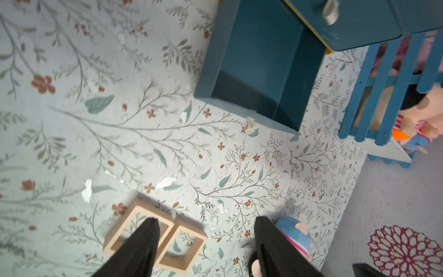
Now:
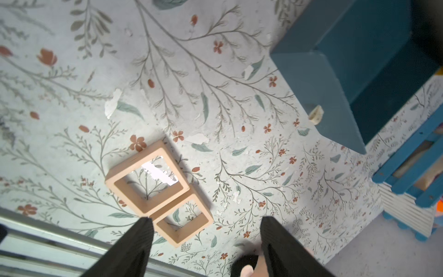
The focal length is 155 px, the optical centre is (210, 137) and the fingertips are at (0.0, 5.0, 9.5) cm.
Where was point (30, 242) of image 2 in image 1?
out of view
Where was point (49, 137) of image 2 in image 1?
[48, 237]
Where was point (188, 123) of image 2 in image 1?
[153, 175]
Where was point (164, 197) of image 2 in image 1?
[157, 238]
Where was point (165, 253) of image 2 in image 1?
out of view
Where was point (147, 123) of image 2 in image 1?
[120, 191]
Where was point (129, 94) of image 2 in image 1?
[97, 178]
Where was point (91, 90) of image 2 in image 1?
[68, 190]
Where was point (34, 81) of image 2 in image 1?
[24, 205]
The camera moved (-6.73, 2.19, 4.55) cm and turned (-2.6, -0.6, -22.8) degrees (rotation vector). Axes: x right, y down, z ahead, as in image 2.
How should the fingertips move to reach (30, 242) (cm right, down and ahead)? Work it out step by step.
Same point in image 1: out of view, so can't triangulate
Estimated depth ≈ 17.4 cm
Right of the camera ≈ -20.4 cm
Down from the camera ≈ 11.3 cm
From the fingertips = (right, down, depth) - fingertips = (-20.4, 11.3, 17.4) - (0.0, 5.0, 9.5) = (-20.4, 6.3, 7.9) cm
Between the fingers? no
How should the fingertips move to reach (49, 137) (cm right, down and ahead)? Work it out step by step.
Same point in image 1: (48, 237)
Lens distortion: small, but non-square pixels can throw off triangulation
Estimated depth ≈ 14.6 cm
Right of the camera = (x - centre x) * depth / focal length = (49 - 210) * 14.6 / 155 = -15.2 cm
Down from the camera = (y - centre y) * depth / focal length = (137 - 137) * 14.6 / 155 = 0.0 cm
From the fingertips = (right, down, depth) - fingertips = (-15.2, 0.0, 14.6) - (0.0, 5.0, 9.5) = (-15.2, -5.0, 5.1) cm
Between the fingers? no
